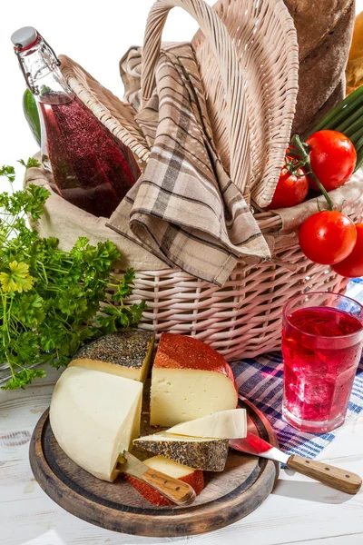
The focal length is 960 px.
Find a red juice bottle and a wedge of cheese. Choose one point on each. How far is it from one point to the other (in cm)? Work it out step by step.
Red juice bottle: at (73, 133), depth ≈ 122.0 cm
Wedge of cheese: at (95, 418), depth ≈ 101.8 cm
Offset in the image plane ≈ 33.4 cm
Depth offset = 122.0 - 101.8 = 20.2 cm
Distance = √(offset in the image plane² + depth offset²) = √(33.4² + 20.2²) = 39.0 cm
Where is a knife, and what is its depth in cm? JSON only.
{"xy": [157, 480], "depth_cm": 98.4}
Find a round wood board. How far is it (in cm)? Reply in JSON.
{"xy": [140, 511], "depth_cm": 98.0}
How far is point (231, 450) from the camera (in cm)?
105.9
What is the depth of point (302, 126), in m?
1.327
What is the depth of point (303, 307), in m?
1.117
